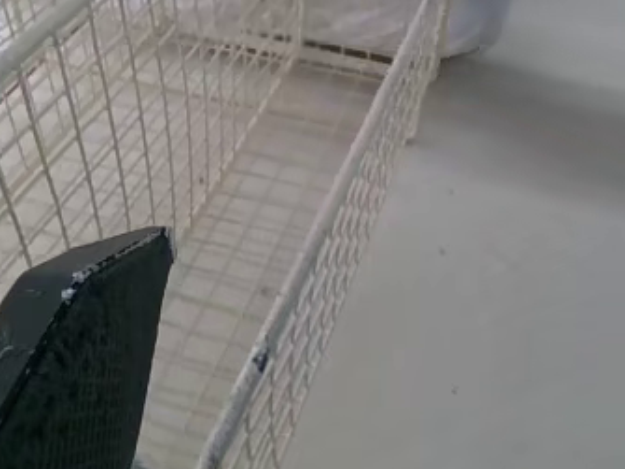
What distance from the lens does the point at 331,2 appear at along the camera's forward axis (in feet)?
1.151

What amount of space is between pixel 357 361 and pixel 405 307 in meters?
0.033

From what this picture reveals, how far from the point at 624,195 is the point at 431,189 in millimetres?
94

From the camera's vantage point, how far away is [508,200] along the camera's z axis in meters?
0.336

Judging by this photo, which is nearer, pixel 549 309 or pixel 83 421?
pixel 83 421

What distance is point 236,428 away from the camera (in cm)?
12.9

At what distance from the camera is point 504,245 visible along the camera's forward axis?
0.318 metres

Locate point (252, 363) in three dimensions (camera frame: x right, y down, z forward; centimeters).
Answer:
(-1.1, 2.4, 14.0)

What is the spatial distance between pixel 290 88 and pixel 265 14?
0.041m

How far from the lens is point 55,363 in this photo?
68 mm

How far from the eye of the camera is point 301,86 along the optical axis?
0.375 m

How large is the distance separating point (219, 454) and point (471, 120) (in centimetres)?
28.6

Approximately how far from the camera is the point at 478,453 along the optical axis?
25.1 cm

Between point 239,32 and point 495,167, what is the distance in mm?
139

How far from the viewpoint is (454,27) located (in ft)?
1.244

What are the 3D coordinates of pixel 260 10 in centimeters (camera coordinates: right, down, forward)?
(-2.5, -10.7, 34.5)

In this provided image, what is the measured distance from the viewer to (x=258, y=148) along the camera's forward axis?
1.166 ft

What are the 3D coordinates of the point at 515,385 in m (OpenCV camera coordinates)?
(0.075, 0.055, 0.269)

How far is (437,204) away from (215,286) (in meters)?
0.108
